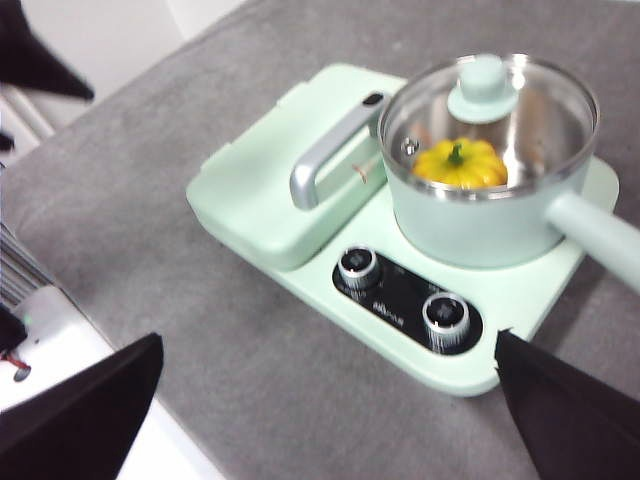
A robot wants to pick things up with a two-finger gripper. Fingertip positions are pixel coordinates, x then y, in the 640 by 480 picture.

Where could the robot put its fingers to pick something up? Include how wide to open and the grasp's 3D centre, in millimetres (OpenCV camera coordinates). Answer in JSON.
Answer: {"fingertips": [[409, 323], [483, 321]], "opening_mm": 53, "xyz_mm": [88, 63, 336]}

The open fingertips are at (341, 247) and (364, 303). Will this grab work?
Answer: Yes

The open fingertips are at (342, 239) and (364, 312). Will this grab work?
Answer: Yes

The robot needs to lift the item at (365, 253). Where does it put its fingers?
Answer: [[335, 256], [387, 287]]

